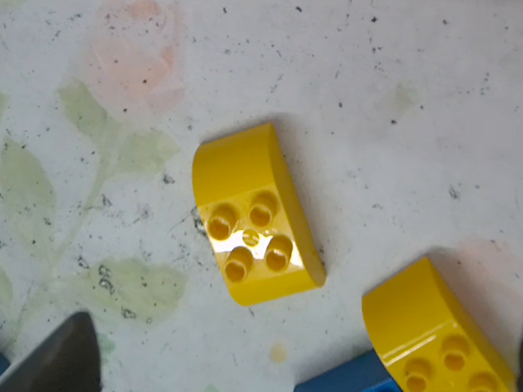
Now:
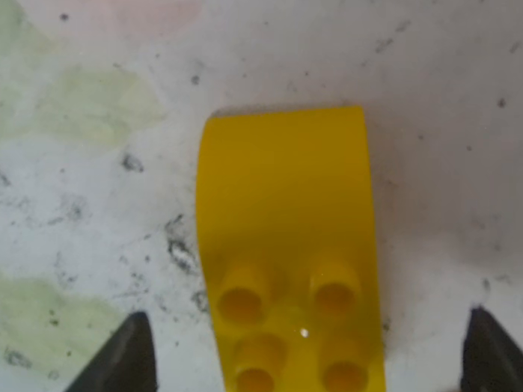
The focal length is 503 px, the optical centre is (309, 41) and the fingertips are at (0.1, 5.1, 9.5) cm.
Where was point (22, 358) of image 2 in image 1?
[131, 312]
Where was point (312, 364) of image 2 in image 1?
[264, 265]
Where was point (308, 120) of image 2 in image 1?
[241, 133]
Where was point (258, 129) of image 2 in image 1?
[218, 142]
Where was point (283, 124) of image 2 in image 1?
[229, 137]
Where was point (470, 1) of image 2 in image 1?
[307, 57]
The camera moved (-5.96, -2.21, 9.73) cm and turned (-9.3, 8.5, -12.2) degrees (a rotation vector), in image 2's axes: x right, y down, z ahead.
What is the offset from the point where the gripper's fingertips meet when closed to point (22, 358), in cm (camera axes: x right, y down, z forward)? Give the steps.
In image 1: (131, 312)
Lens distortion: small
Without the rotation = (131, 312) rotated by (9.3, -8.5, 12.2) degrees = (11, 179)
Parallax in y = 179 - 358 = -179 px
Pixels from centre = 179 - 41 = 138 px
Depth = (focal length * move down - pixels from centre * move ahead) / parallax = (503 * (-2.21) - 138 * 9.73) / (-179) = (-1111.63 - 1342.74) / (-179) = -2454.37 / (-179) = 13.7 cm
Right of the camera: about -7.8 cm
Down from the camera: about 8.0 cm
Offset = (right, down, depth) - fingertips = (-7.8, 8.0, 13.7) - (0.1, 5.1, 9.5) = (-7.9, 2.9, 4.2) cm
Between the fingers? no
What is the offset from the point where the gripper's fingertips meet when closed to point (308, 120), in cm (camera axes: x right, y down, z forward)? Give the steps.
In image 1: (241, 133)
Lens distortion: small
Without the rotation = (241, 133) rotated by (9.3, -8.5, 12.2) degrees = (155, 28)
Parallax in x = 155 - 308 = -153 px
Pixels from centre = 155 - 309 = -154 px
Depth = (focal length * move right - pixels from centre * move ahead) / parallax = (503 * (-5.96) - (-154) * 9.73) / (-153) = (-2997.88 - (-1498.42)) / (-153) = -1499.46 / (-153) = 9.8 cm
Right of the camera = (x - centre x) * depth / focal length = (308 - 309) * 9.8 / 503 = 0.0 cm
Down from the camera = (y - centre y) * depth / focal length = (120 - 41) * 9.8 / 503 = 1.5 cm
Offset = (right, down, depth) - fingertips = (0.0, 1.5, 9.8) - (0.1, 5.1, 9.5) = (-0.1, -3.6, 0.3) cm
Between the fingers? no
